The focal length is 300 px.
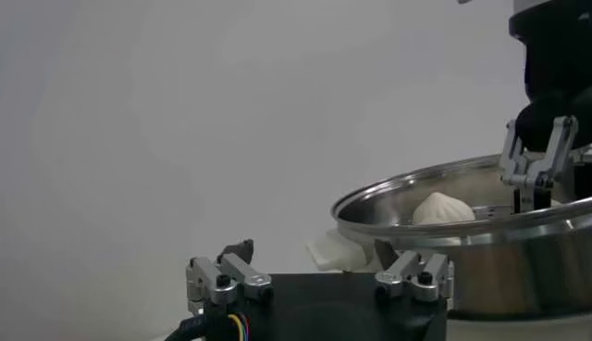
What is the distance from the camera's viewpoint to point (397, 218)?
0.450 metres

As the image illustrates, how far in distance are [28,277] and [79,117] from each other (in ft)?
1.062

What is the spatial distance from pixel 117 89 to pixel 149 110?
7.0cm

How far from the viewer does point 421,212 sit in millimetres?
392

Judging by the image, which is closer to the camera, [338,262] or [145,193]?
[338,262]

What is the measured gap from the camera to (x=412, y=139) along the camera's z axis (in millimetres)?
668

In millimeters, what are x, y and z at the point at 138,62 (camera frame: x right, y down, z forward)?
(-309, -212, 580)

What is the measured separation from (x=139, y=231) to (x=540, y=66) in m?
0.658

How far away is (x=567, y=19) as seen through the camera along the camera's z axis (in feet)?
0.708

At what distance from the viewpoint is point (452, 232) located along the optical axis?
0.698ft

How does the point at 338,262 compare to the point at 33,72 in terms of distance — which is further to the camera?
the point at 33,72

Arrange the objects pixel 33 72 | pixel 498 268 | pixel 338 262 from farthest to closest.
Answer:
pixel 33 72 → pixel 338 262 → pixel 498 268

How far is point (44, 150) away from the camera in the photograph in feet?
1.863

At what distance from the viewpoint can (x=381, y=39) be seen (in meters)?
0.643

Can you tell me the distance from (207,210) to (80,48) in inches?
15.20

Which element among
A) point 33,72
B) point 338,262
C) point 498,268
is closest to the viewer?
point 498,268

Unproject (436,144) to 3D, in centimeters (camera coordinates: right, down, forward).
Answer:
(30.6, -6.5, 67.5)

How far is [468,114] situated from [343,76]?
29.9 centimetres

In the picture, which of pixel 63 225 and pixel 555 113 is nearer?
pixel 555 113

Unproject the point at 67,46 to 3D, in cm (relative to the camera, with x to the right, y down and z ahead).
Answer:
(-43.0, -23.5, 56.0)

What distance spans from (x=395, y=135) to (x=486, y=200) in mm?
258

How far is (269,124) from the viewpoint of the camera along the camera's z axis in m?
0.625

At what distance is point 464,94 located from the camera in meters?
0.674
